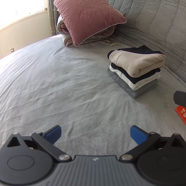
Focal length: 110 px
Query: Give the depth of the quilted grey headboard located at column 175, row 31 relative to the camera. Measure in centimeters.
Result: Looks like 38.9 cm.
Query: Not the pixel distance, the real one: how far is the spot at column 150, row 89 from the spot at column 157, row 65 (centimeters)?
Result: They're about 11.7 cm apart.
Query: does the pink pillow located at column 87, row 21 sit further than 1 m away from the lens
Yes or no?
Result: No
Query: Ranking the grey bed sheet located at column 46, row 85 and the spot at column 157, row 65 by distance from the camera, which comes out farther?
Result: The more distant is the grey bed sheet located at column 46, row 85.
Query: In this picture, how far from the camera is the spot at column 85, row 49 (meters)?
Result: Maybe 0.734 m.
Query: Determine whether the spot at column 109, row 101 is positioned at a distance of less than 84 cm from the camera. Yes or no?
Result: Yes
